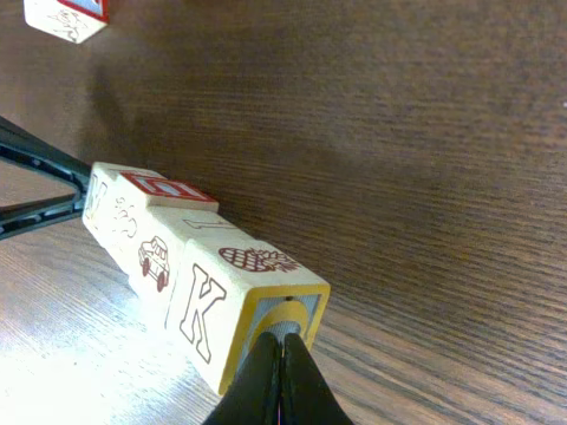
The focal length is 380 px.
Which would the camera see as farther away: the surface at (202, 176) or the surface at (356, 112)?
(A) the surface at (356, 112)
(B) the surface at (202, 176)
B
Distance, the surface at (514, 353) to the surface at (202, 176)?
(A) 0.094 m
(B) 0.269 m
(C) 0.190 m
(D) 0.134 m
D
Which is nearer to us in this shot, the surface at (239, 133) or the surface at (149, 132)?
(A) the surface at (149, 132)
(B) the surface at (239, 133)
B
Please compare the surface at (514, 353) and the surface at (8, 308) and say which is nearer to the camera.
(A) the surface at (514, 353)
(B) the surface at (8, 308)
A
